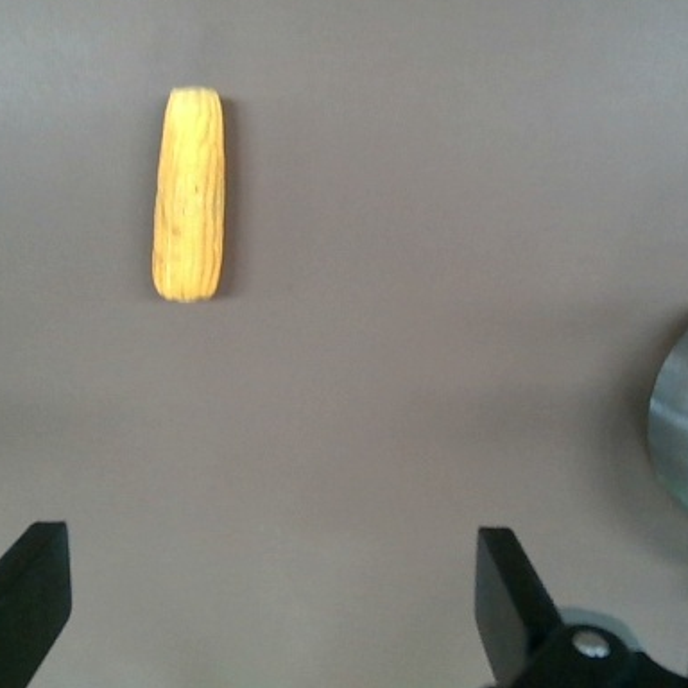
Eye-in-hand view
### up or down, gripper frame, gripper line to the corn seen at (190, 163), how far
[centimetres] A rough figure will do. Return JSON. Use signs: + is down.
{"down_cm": -11}

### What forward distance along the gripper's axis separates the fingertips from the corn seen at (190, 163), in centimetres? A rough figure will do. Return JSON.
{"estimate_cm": 34}

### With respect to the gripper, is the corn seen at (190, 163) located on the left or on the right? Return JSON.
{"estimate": "left"}

